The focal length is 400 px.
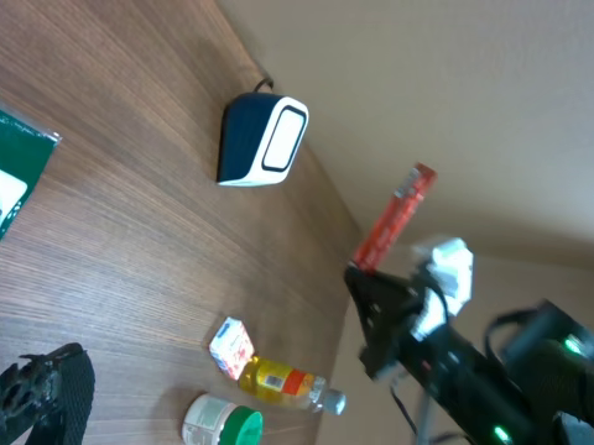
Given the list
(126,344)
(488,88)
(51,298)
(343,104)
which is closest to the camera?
(51,298)

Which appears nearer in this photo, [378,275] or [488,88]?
[378,275]

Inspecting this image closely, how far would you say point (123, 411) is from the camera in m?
0.424

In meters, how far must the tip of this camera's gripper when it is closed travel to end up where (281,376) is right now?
0.554

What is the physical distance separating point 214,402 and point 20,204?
345mm

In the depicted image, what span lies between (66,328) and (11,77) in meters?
0.205

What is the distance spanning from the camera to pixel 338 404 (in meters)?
0.571

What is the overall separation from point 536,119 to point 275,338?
530mm

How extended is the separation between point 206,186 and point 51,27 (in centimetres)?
22.5

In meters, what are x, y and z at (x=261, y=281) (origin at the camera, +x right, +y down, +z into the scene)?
(-0.056, 0.094, 0.650)

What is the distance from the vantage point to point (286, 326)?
2.465 feet

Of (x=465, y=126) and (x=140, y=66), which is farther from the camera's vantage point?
(x=465, y=126)

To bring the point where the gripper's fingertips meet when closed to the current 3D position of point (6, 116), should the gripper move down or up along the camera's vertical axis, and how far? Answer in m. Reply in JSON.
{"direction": "up", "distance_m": 0.107}

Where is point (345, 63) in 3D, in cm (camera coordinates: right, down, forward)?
(6.3, -20.4, 51.2)

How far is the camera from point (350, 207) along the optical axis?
960mm

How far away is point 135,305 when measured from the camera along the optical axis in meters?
0.423

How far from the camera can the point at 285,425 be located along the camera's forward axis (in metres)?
0.799

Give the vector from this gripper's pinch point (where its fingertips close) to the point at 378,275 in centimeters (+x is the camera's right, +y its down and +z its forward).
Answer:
(7.5, 1.8, 29.4)

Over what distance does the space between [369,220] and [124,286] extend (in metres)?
0.705

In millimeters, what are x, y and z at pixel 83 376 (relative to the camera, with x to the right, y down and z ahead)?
(-45, 32, 86)

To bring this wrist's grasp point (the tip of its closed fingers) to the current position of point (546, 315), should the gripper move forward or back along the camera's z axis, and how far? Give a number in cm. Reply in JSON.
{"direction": "forward", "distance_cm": 19.3}

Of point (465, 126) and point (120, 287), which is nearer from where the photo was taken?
point (120, 287)

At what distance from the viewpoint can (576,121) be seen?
0.478 m

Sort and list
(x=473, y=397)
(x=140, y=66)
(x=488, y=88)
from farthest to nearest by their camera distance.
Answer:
(x=488, y=88) → (x=140, y=66) → (x=473, y=397)

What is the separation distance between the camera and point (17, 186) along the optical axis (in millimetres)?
296

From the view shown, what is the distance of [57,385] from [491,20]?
0.452 m

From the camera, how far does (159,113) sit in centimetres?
42.2
